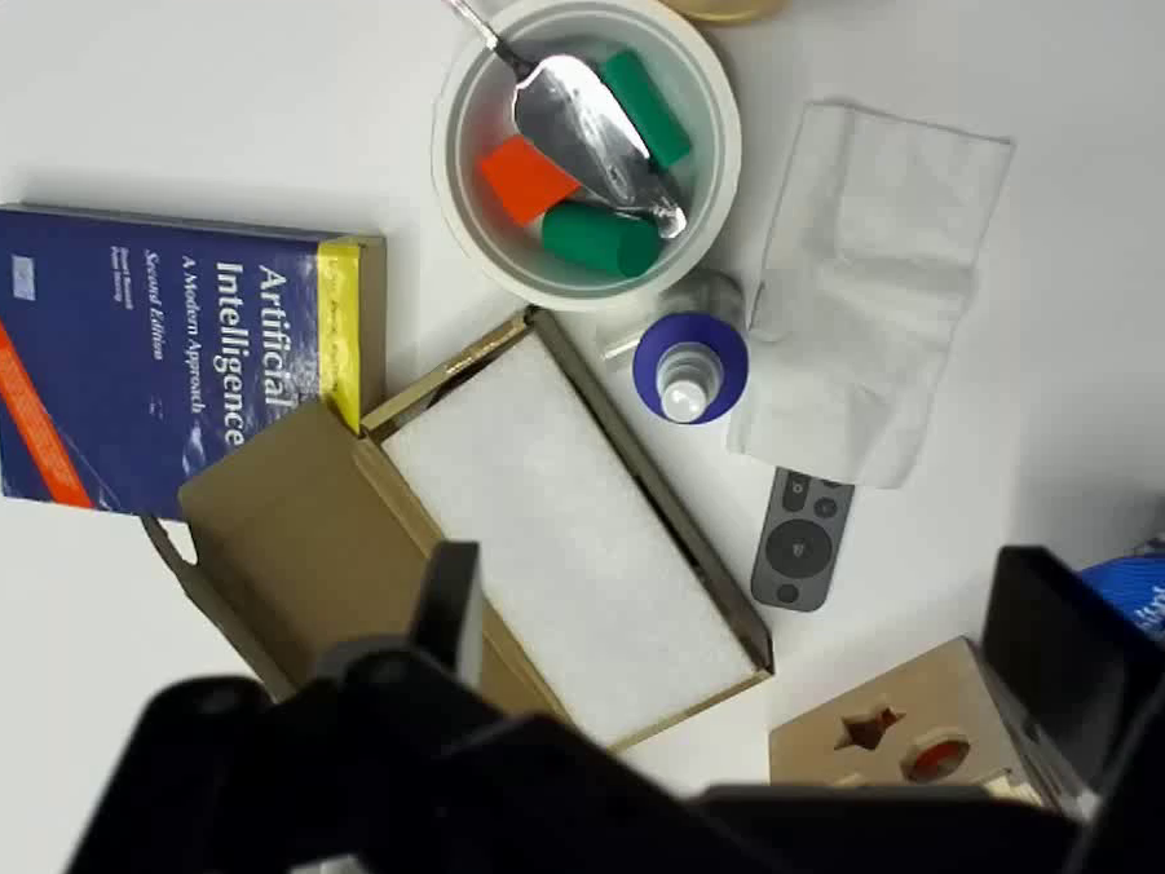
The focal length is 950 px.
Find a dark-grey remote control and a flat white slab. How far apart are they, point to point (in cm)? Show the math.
Dark-grey remote control: pixel (802, 543), depth: about 57.0 cm
Flat white slab: pixel (564, 530), depth: about 55.5 cm
Gap in the image plane: about 14.4 cm
Depth gap = 57.0 - 55.5 = 1.5 cm
Total distance = sqrt(gap in the image plane^2 + depth gap^2) = sqrt(14.4^2 + 1.5^2) = 14.5 cm
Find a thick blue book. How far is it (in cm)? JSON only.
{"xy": [131, 341], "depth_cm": 56.7}
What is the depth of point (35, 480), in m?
0.613
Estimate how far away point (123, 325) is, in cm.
56.4
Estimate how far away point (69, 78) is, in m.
0.559
